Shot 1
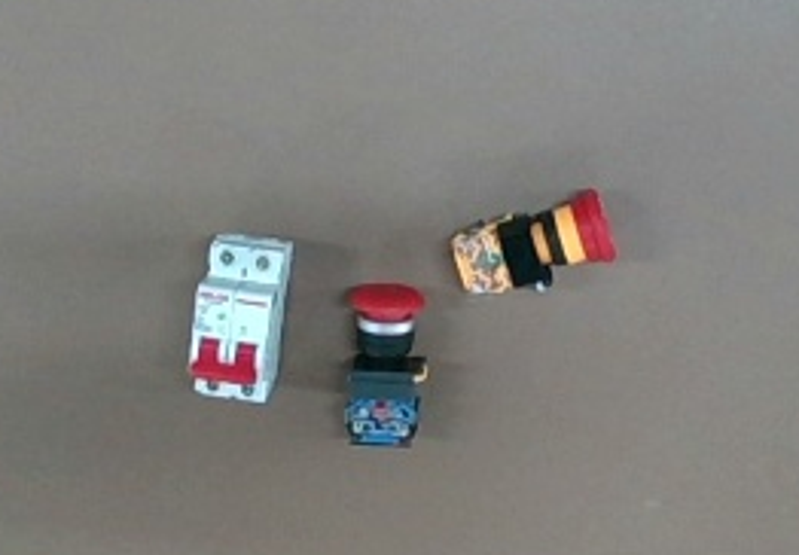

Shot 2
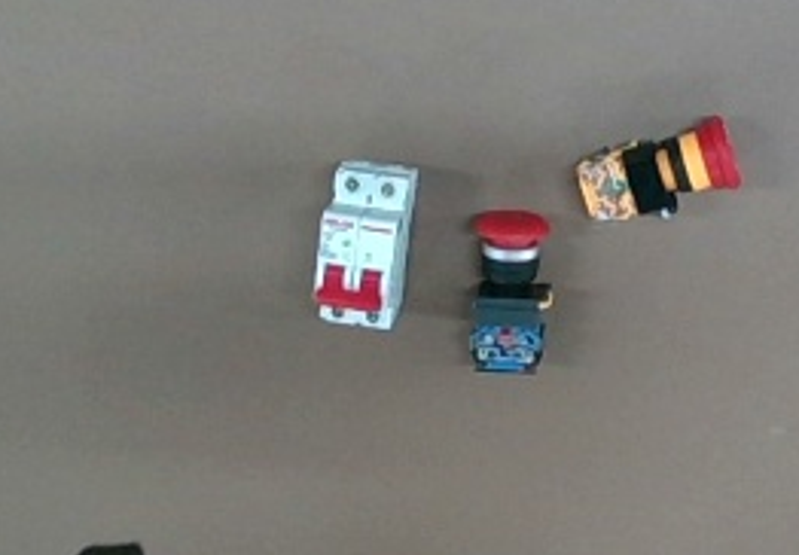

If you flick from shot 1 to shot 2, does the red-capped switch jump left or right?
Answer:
right
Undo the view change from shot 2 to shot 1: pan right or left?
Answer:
left
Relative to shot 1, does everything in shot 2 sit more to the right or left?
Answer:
right
